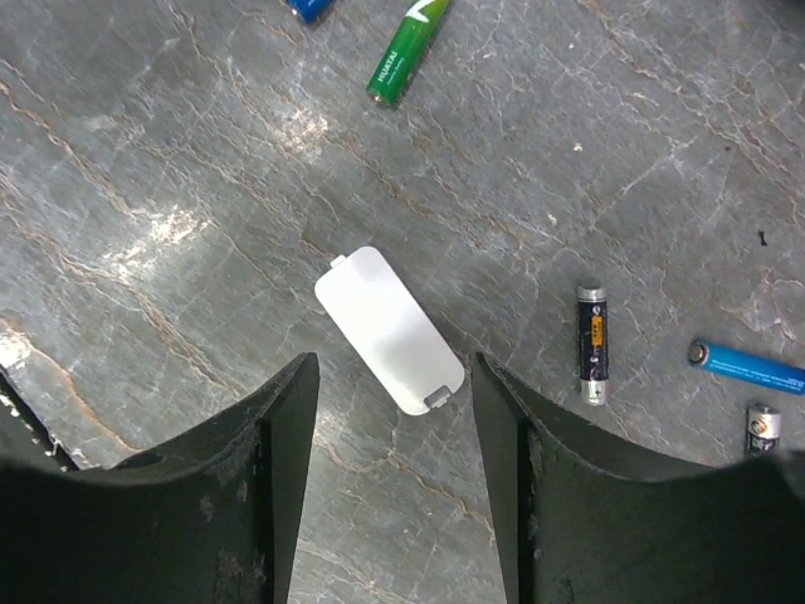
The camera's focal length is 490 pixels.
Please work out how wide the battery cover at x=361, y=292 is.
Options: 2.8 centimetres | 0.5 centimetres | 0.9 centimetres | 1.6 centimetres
2.8 centimetres
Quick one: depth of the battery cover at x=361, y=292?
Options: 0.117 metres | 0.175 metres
0.175 metres
